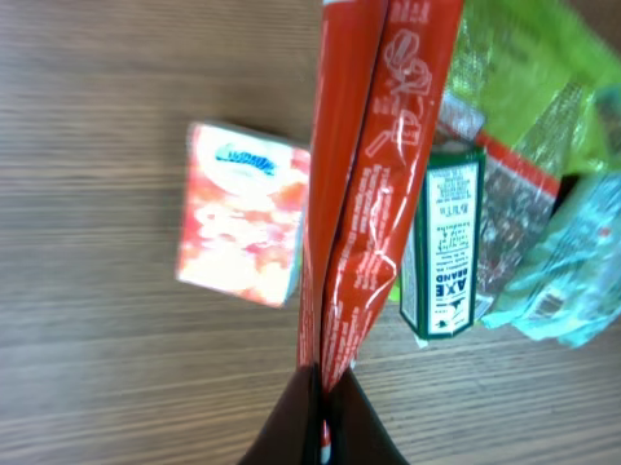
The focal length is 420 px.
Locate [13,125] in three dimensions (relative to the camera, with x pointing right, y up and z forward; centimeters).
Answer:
(-12.6, 4.5, 18.1)

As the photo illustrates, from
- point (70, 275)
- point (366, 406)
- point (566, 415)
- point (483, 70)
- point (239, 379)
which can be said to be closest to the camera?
point (366, 406)

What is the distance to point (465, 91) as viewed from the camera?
0.603ft

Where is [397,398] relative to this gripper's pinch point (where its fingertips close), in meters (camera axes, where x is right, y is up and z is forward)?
(0.057, -0.080, 0.191)

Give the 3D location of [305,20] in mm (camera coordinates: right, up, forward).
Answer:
(-2, 95, 187)

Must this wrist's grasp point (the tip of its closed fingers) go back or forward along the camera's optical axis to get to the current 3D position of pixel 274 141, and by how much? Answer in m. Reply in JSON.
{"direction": "forward", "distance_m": 0.079}

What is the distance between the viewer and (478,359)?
289 millimetres

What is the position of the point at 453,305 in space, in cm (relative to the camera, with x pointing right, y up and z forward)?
(6.8, -3.5, 19.8)

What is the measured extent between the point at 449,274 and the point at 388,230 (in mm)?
124

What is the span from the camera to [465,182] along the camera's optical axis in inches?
6.85

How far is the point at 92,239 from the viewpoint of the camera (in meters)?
0.205

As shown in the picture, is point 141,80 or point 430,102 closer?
point 430,102

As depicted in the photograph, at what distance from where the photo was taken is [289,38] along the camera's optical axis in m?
0.188

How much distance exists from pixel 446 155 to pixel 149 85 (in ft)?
0.431

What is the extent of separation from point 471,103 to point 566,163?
65 mm

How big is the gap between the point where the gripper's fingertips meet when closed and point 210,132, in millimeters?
116

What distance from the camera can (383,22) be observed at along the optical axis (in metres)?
0.071

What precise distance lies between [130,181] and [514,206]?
0.191 metres

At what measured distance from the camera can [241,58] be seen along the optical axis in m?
0.188

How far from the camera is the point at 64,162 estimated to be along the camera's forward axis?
190mm

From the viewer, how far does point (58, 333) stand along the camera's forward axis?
22.0 cm

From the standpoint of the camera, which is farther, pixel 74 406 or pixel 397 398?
pixel 397 398

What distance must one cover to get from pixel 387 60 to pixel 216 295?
181 mm

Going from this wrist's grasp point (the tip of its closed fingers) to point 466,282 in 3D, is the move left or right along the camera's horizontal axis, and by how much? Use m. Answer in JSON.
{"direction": "right", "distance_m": 0.070}

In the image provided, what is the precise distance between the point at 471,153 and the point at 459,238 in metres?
0.038

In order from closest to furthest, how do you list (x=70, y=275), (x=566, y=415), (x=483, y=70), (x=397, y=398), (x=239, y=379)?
(x=483, y=70) → (x=70, y=275) → (x=239, y=379) → (x=397, y=398) → (x=566, y=415)

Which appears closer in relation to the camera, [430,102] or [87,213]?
[430,102]
